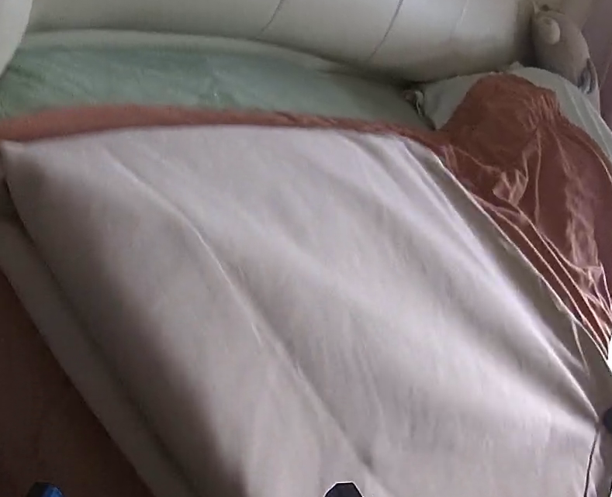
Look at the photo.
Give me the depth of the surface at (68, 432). ~132 mm.
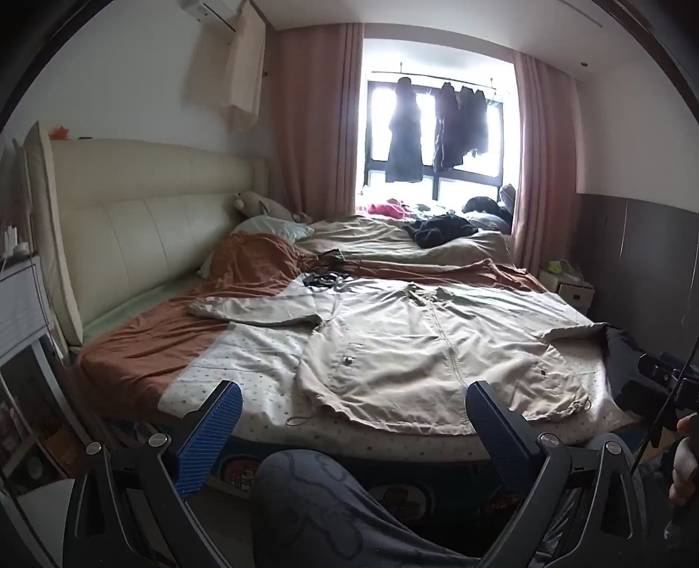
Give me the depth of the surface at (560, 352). ~583 mm.
